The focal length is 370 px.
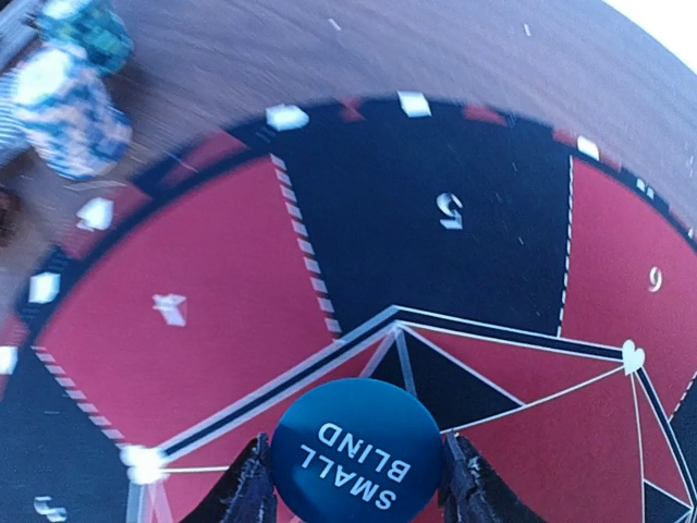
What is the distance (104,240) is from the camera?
5.12 inches

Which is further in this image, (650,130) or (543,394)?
(650,130)

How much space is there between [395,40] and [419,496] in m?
0.201

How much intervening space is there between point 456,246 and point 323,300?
0.055 m

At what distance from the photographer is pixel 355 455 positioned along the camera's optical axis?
0.090 m

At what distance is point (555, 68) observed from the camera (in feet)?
0.590

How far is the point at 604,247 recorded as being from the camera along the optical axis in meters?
0.145

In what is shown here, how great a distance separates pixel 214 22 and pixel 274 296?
16.3 cm

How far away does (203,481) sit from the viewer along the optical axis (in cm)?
10.9

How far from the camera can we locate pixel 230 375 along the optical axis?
0.395 feet

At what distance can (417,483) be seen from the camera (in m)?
0.089

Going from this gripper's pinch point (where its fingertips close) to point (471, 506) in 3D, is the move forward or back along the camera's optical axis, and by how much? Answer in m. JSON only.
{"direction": "back", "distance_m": 0.030}

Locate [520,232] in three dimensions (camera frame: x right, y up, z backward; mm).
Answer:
(69, 11, -143)

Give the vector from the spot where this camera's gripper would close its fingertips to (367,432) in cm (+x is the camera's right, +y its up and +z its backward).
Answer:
(0.2, 0.8, 0.0)

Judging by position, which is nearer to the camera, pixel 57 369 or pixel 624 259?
pixel 57 369

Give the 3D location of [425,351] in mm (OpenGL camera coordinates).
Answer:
(25, -33, -128)

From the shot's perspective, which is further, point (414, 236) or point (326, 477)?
point (414, 236)

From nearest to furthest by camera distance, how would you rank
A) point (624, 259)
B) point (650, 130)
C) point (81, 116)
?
1. point (81, 116)
2. point (624, 259)
3. point (650, 130)

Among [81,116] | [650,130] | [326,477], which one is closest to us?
[326,477]

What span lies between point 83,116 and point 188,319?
0.309 feet

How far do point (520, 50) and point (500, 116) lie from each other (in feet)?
0.212

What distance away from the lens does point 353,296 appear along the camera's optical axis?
0.131 meters

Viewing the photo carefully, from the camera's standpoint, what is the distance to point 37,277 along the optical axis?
0.123 m

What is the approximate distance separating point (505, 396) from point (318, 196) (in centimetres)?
10.5

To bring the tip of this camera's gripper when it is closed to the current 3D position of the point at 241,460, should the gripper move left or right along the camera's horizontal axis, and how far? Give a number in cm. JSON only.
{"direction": "left", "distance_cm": 2.8}

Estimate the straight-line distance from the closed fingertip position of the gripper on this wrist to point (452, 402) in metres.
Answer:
0.046

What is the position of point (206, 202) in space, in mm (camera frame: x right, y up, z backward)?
(-58, 22, -138)
